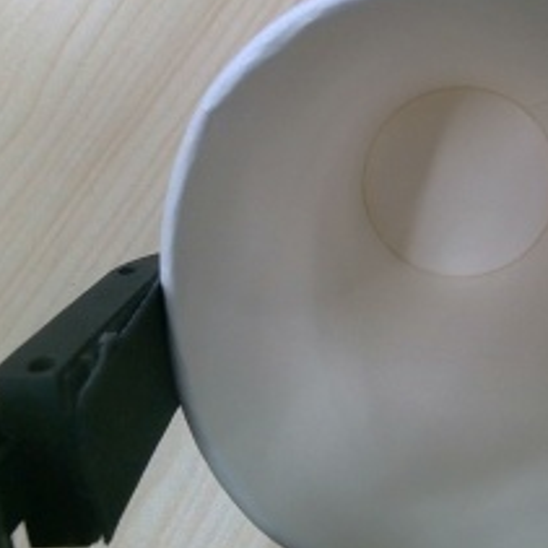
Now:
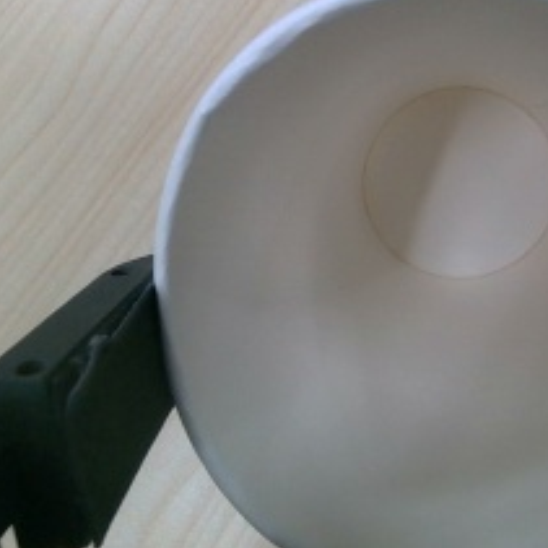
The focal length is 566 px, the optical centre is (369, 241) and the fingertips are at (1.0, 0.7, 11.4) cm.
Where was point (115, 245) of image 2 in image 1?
[82, 254]
